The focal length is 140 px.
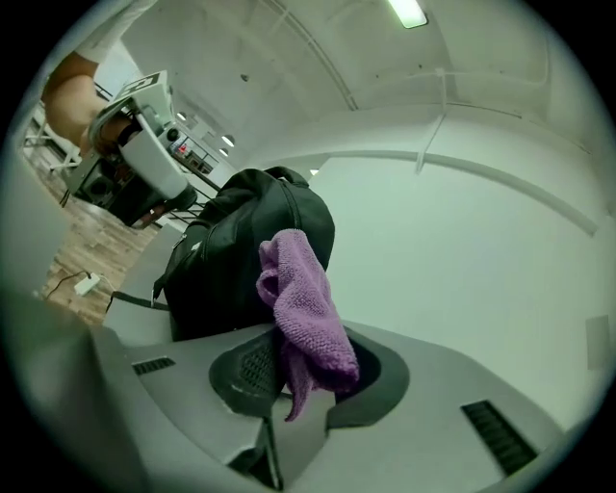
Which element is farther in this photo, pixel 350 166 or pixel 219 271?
pixel 350 166

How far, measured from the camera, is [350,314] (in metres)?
0.645

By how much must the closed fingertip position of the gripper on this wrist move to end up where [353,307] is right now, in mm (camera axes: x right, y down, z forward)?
(210, 230, 546)

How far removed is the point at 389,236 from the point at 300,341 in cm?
77.2

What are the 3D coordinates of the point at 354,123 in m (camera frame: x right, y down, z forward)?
(0.580, -1.669, 1.546)

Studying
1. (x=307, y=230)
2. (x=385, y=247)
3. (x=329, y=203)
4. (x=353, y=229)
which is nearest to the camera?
(x=307, y=230)

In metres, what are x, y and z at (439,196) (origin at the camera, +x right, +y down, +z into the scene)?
(0.702, -0.283, 0.618)

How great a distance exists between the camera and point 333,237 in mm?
220

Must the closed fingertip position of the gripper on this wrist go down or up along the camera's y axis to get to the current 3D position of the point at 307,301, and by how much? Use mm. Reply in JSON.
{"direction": "up", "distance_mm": 23}

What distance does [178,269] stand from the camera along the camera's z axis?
0.495 feet

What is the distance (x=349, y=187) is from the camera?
1067 mm

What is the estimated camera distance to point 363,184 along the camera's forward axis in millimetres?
997

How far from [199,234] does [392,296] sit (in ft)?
2.346

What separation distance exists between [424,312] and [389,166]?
3.284 ft

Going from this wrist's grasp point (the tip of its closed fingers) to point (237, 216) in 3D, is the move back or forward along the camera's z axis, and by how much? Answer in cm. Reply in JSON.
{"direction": "forward", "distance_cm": 9.4}

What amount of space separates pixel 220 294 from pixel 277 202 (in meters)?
0.138

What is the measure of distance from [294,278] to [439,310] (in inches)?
26.06

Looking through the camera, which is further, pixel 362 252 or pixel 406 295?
pixel 362 252

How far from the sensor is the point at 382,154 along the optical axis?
3.304 feet

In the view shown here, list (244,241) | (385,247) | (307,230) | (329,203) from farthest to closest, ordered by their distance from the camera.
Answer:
(329,203)
(385,247)
(307,230)
(244,241)

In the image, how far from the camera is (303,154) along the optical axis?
1.889m

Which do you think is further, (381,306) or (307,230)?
(381,306)

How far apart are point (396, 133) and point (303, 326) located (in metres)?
1.629

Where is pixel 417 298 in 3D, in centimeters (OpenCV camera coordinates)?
(44.2, 21.1, 50.9)

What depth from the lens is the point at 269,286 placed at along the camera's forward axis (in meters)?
0.102

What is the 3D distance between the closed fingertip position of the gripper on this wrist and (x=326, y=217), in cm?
14.6

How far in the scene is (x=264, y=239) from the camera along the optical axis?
159mm
